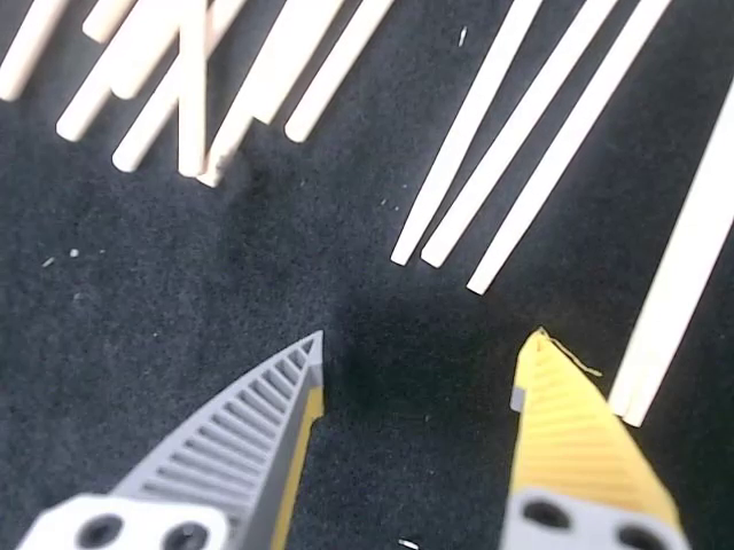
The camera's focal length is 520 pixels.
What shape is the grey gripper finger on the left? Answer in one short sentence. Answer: It is a ribbed wedge that narrows to a point.
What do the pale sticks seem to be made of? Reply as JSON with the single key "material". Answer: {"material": "wood"}
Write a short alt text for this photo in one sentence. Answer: A gripper with one grey and one yellow finger reaches towards pale sticks scattered on a dark surface.
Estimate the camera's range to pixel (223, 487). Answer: Somewhere near 0.082m.
